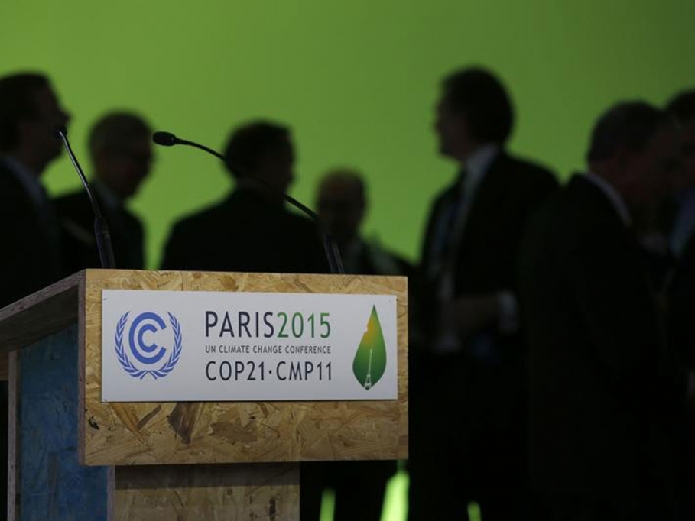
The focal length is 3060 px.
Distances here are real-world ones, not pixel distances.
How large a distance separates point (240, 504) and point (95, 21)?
7.32 metres

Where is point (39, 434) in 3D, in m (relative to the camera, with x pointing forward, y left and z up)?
(4.96, 0.50, -0.28)

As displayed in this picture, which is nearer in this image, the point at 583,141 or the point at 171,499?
the point at 171,499

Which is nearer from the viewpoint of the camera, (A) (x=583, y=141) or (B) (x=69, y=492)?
(B) (x=69, y=492)

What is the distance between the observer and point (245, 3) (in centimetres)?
1208

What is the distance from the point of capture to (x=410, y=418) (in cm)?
925

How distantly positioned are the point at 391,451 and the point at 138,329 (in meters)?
0.56

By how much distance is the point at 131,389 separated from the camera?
168 inches

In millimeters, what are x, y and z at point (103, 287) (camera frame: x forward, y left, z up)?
(4236, 337, -38)

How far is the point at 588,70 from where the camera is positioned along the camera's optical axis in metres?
12.9

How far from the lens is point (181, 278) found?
4.38 m

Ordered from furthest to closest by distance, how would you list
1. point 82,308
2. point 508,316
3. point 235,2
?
point 235,2 > point 508,316 > point 82,308

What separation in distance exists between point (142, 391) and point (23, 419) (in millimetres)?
817

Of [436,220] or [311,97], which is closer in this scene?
[436,220]

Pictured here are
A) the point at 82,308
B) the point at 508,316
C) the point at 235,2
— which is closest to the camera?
the point at 82,308

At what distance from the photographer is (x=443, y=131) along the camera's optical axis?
931 cm

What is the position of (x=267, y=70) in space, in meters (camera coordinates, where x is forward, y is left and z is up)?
(12.07, 0.32, 0.75)

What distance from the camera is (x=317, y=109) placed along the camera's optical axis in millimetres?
12172

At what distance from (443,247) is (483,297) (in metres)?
0.28

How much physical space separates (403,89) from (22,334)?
302 inches

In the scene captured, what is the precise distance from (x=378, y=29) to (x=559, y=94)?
2.75 ft

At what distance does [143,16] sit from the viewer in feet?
38.7

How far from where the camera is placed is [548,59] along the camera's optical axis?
41.8ft
